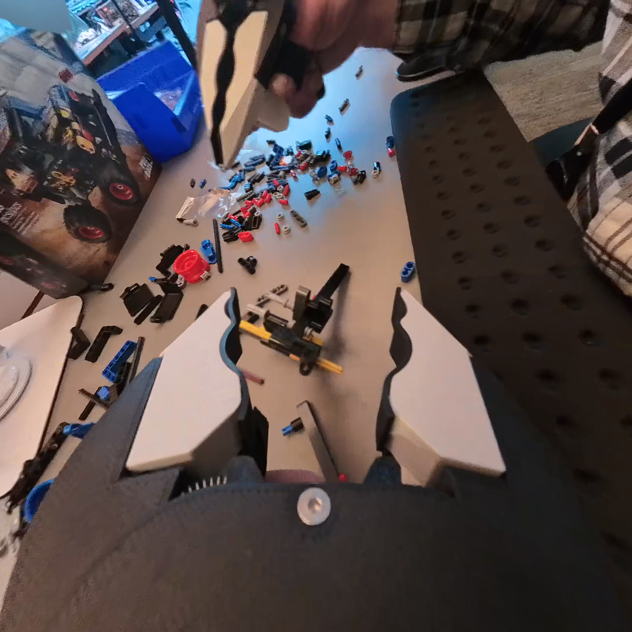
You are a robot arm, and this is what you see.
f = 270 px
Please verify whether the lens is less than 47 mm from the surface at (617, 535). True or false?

False.

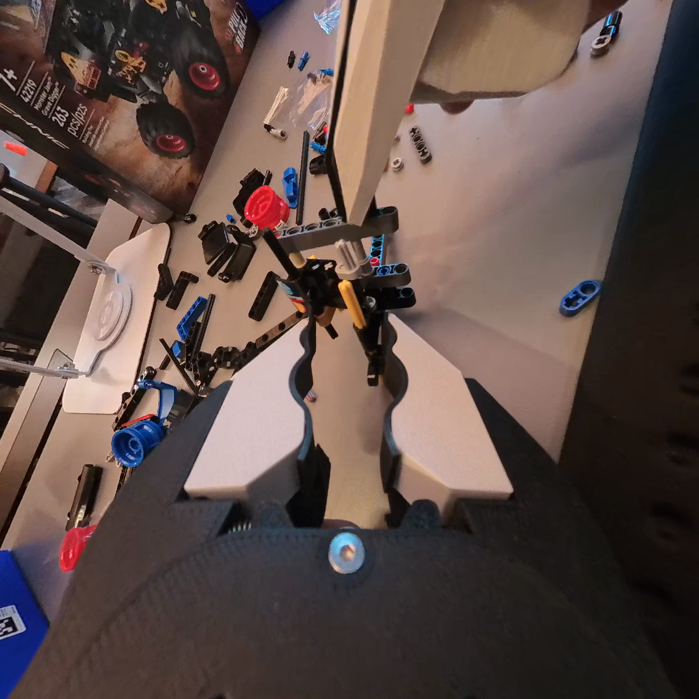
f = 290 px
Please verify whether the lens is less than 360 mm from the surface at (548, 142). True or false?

True.

